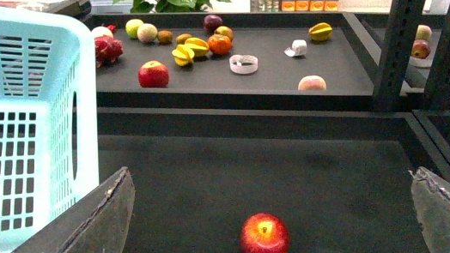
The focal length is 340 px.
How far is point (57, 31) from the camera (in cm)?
38.5
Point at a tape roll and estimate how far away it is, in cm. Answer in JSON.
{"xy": [241, 64], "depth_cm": 113.0}
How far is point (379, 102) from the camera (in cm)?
82.8
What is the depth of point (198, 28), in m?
1.488
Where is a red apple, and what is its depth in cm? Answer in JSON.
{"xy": [264, 234], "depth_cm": 53.6}
